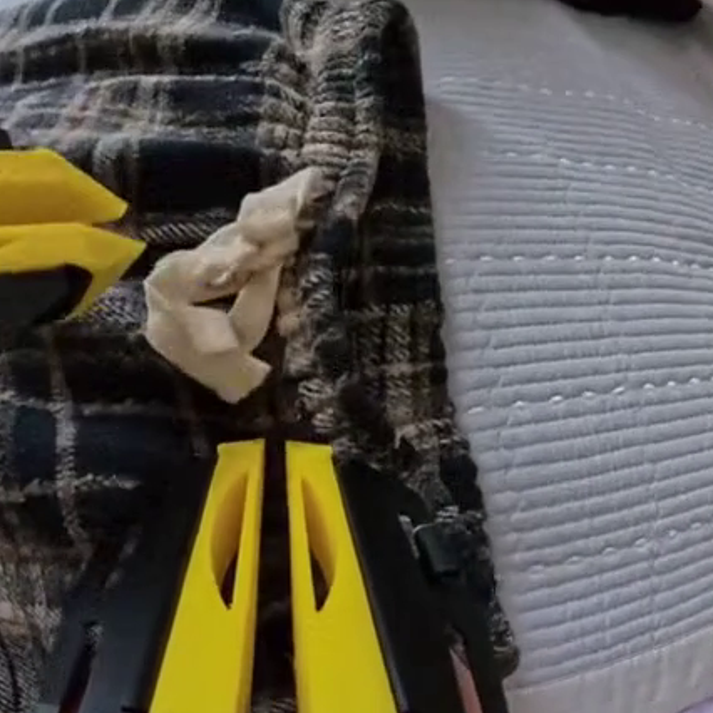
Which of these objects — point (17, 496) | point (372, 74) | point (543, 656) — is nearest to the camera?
point (17, 496)

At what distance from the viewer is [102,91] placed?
0.598 feet

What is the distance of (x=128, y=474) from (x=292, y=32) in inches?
8.99

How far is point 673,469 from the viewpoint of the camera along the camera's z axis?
0.623 feet

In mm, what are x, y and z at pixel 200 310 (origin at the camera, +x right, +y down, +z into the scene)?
(-48, -15, 141)

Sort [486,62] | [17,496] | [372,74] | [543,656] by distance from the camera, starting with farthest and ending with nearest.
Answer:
[486,62] > [372,74] > [543,656] > [17,496]

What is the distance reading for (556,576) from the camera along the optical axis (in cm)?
17.0

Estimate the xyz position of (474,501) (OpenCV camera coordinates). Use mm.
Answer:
(44, 51, 165)

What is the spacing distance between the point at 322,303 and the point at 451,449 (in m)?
0.070

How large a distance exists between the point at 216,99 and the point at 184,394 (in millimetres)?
132

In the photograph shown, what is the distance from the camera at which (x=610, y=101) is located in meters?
0.286

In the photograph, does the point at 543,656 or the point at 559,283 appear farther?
the point at 559,283

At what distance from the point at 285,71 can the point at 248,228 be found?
10.6 centimetres

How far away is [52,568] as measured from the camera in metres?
0.127

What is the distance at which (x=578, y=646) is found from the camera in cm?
16.1

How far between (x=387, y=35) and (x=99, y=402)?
214 millimetres

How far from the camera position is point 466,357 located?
194 millimetres

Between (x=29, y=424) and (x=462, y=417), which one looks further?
(x=462, y=417)

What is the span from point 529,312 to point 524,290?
0.42 inches

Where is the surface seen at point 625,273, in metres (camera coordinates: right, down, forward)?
(0.138, -0.046, 0.224)

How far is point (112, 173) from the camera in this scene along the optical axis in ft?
0.549

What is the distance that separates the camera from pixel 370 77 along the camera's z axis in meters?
0.197
